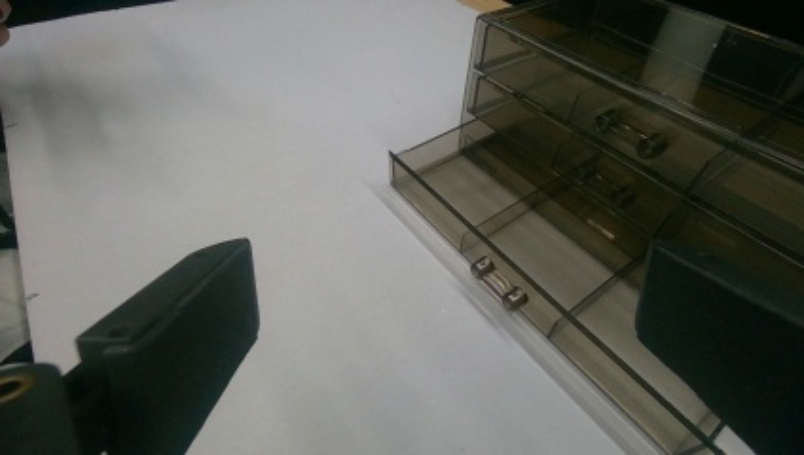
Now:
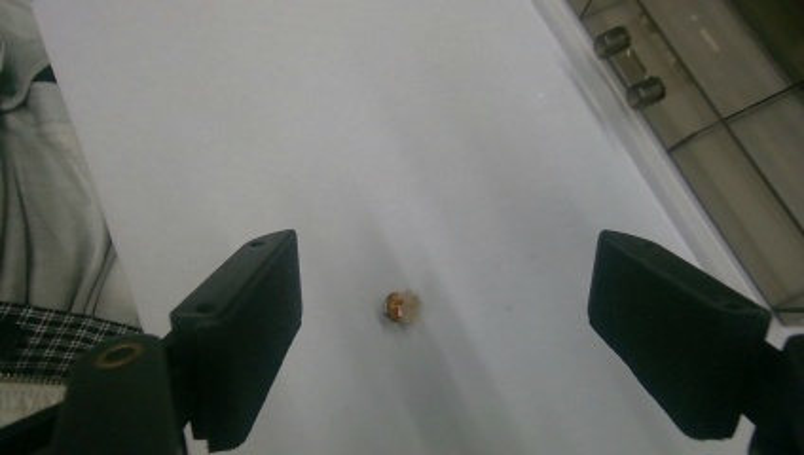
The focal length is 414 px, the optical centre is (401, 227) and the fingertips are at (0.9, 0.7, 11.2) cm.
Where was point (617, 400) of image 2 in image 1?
out of view
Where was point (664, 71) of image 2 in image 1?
[521, 283]
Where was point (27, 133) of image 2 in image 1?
out of view
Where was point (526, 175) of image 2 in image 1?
[444, 377]
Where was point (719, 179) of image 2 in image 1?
[588, 353]
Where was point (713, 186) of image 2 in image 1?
[588, 360]
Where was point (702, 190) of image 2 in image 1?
[583, 364]
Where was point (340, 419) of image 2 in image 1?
out of view
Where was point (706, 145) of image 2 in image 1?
[571, 329]
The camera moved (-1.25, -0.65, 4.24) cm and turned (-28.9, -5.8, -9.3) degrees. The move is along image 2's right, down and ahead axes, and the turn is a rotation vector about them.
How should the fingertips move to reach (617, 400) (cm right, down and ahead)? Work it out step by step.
In image 1: out of view, so can't triangulate
Depth by eye ~ 14.8 cm
Right of the camera = (x - centre x) * depth / focal length = (617 - 401) * 14.8 / 414 = 7.7 cm
Down from the camera = (y - centre y) * depth / focal length = (400 - 227) * 14.8 / 414 = 6.2 cm
From the fingertips = (right, down, depth) - fingertips = (7.7, 6.2, 14.8) - (0.9, 0.7, 11.2) = (6.8, 5.5, 3.6) cm
Would the fingertips close on that exact spot? no
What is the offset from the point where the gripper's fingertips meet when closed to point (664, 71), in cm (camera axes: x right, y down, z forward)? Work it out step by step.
In image 1: (521, 283)
Lens distortion: small
With the camera's turn undone = (521, 283) rotated by (28.9, 5.8, 9.3) degrees = (582, 90)
Disparity in x = 582 - 664 = -82 px
Pixels from centre = 582 - 401 = 181 px
Depth = (focal length * move right - pixels from centre * move ahead) / disparity = (414 * (-1.25) - 181 * 4.24) / (-82) = (-517.5 - 767.44) / (-82) = -1284.94 / (-82) = 15.7 cm
Right of the camera ~ 10.1 cm
Down from the camera ~ -6.0 cm
From the fingertips = (right, down, depth) - fingertips = (10.1, -6.0, 15.7) - (0.9, 0.7, 11.2) = (9.2, -6.7, 4.5) cm
Would the fingertips close on that exact spot? no
